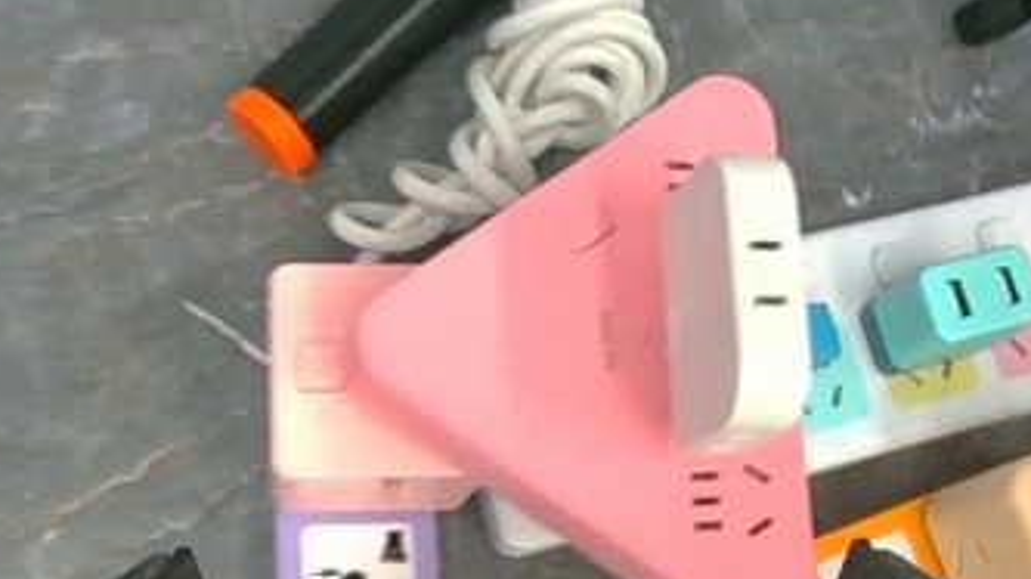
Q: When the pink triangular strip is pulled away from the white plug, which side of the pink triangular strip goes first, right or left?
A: left
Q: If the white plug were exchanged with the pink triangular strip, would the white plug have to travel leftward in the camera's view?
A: yes
